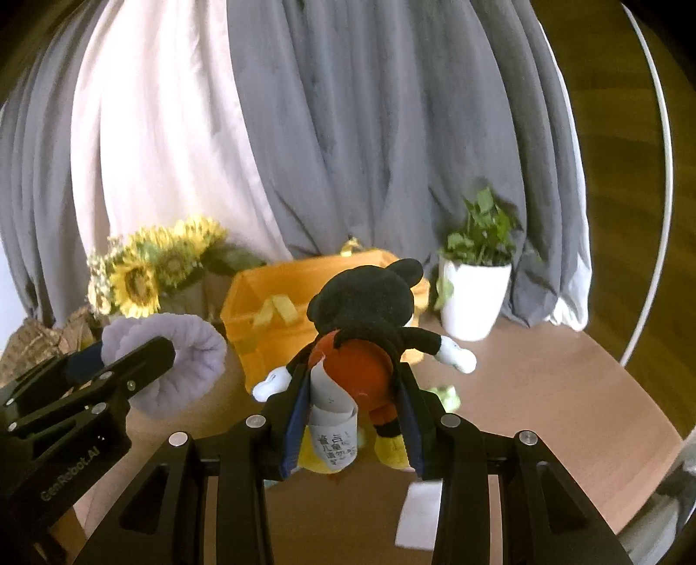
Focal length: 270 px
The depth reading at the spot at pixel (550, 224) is 39 cm.
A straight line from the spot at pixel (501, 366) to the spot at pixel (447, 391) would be 16 cm long.
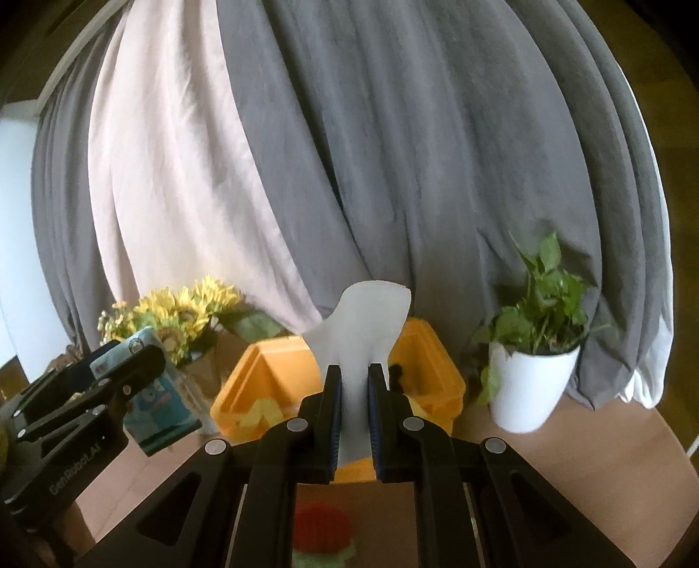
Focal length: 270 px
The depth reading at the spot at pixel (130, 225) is 40 cm.
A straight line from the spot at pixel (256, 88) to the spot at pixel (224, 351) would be 46 cm long.
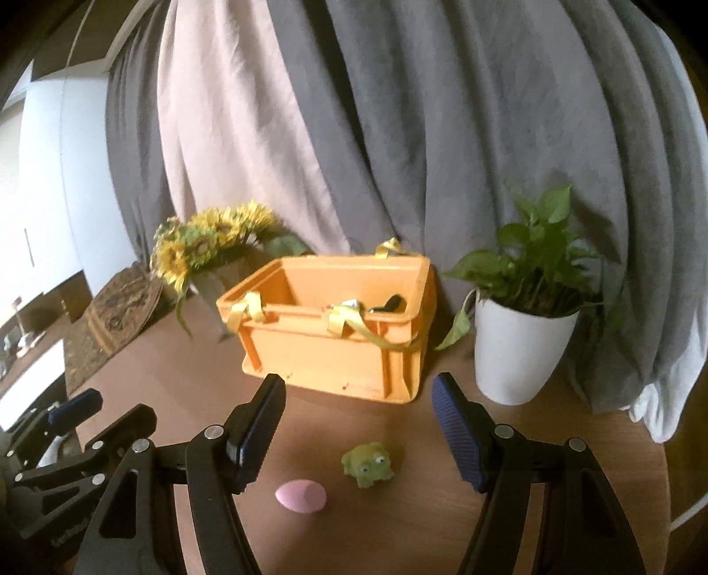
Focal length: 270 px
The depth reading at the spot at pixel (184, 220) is 68 cm.
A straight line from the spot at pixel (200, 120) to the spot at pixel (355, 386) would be 67 cm long.
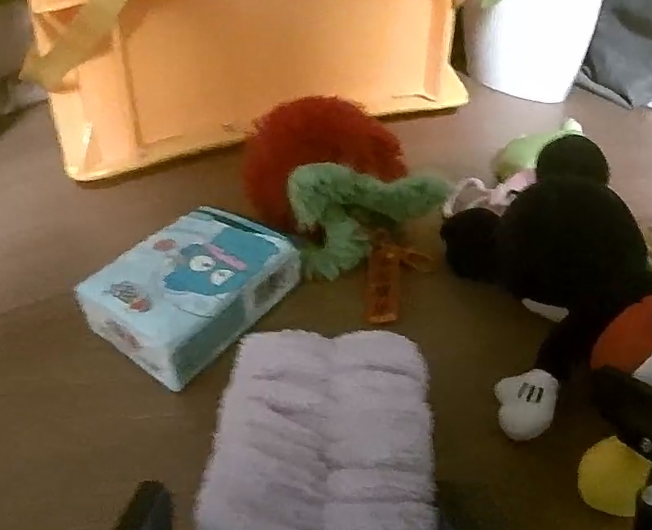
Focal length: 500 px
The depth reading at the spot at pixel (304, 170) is 19 cm.
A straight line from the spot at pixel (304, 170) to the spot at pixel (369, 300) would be 6 cm long.
